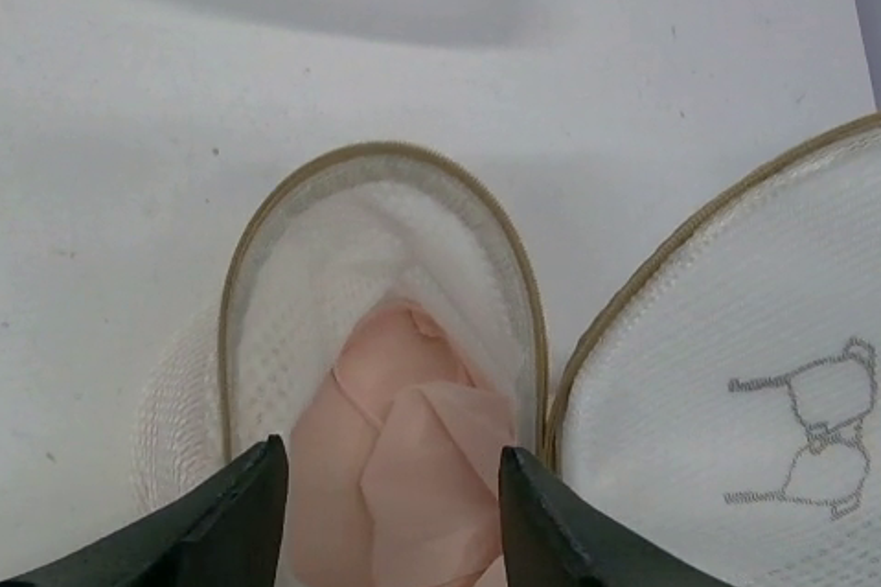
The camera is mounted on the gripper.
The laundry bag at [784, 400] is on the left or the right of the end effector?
right
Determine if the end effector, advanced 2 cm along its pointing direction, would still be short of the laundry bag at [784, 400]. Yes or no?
yes
